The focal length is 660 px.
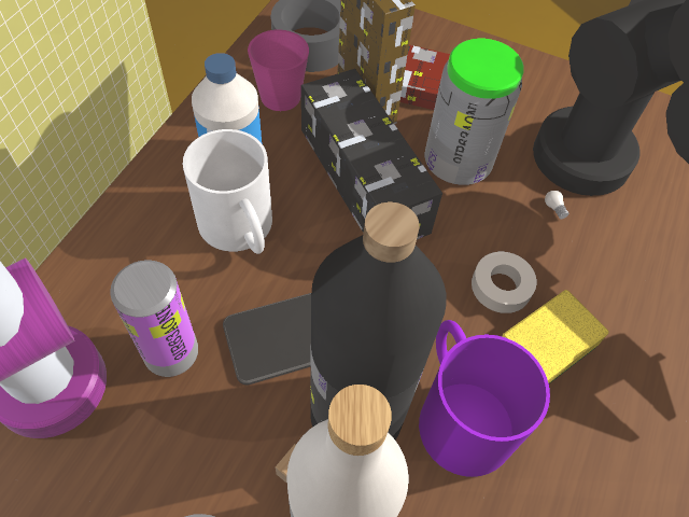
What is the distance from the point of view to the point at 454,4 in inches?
88.14

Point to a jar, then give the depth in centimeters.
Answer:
(473, 110), 67.2 centimeters

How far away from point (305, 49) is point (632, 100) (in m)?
0.37

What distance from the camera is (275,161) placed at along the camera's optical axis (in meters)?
0.79

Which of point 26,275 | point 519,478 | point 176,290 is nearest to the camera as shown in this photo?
point 26,275

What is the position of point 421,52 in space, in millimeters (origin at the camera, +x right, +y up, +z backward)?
(100, 268, -857)

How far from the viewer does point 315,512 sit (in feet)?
1.26

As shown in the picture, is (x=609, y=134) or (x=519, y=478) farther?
(x=609, y=134)

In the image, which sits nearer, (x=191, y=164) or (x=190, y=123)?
(x=191, y=164)

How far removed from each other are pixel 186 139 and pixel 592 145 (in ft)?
1.55

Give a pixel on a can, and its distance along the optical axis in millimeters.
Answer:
(155, 317), 531 millimeters

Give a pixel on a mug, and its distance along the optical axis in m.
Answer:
(482, 400), 0.633 m

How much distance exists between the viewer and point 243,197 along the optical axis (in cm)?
64.2

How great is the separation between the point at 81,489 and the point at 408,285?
378 mm

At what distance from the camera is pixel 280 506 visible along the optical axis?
576 mm

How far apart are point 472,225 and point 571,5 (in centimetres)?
184.3

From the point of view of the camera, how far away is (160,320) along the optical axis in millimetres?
539

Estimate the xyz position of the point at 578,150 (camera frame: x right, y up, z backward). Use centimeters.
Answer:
(26.9, 12.4, -75.6)

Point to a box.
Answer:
(377, 45)

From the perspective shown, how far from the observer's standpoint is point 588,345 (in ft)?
2.08

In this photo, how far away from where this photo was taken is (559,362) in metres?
0.62
